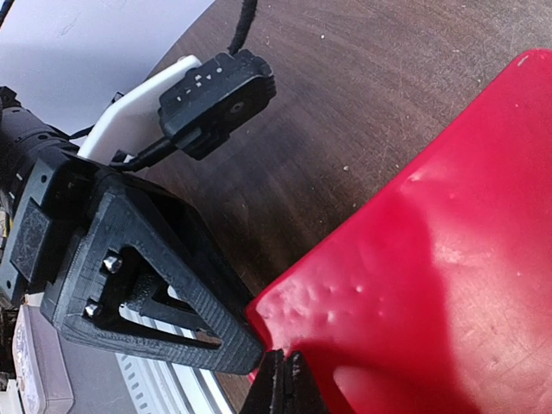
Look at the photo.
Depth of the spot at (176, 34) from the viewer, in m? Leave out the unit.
0.391
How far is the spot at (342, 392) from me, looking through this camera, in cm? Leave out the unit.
8.2
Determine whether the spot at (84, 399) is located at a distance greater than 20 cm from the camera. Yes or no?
Yes.
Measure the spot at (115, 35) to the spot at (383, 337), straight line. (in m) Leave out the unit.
0.496
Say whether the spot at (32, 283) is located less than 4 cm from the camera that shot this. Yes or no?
No.
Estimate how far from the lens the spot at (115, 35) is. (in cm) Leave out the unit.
35.0
